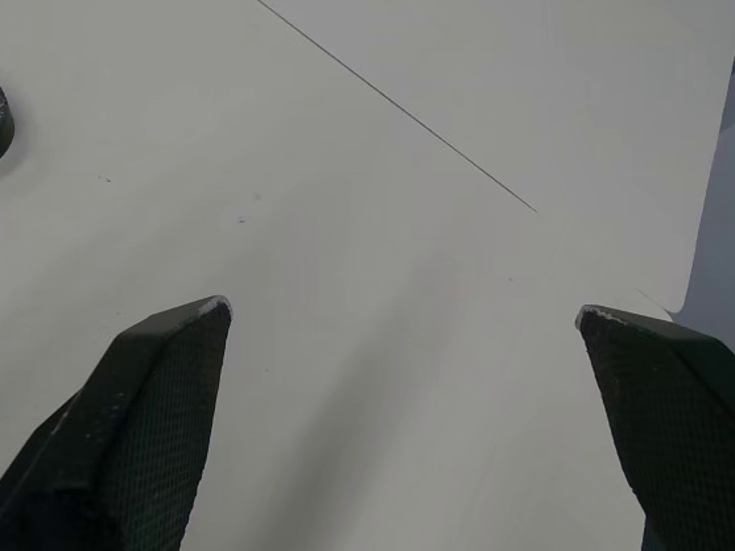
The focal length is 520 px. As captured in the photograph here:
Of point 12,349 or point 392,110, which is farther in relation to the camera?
point 392,110

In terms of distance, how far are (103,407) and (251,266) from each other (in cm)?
13.1

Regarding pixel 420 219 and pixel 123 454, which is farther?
pixel 420 219

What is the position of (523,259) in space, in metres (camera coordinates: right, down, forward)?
(0.073, -0.008, 0.244)

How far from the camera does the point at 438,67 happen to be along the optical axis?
0.275 m

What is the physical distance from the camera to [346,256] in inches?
8.17

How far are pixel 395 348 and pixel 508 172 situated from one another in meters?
0.121

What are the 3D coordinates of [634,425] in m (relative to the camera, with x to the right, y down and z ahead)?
(0.043, 0.024, 0.082)

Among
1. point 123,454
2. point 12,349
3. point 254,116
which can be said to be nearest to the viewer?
point 123,454

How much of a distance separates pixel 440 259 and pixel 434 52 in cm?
12.5

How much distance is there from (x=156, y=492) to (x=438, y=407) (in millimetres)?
142

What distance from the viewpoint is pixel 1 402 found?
147 mm

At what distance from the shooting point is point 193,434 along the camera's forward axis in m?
0.080

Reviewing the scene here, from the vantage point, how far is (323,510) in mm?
166

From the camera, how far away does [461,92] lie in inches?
10.78

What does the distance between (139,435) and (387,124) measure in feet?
0.684

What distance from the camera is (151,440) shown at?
6.5 cm

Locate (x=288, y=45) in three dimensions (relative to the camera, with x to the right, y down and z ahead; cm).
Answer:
(-3.7, -10.8, 24.1)

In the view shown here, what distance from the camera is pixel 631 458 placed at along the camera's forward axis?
0.272 feet

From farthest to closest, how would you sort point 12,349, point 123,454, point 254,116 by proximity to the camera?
point 254,116, point 12,349, point 123,454

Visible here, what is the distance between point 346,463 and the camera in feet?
0.575

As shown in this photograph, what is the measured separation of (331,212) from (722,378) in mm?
164

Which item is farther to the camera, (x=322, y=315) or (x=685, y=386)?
(x=322, y=315)
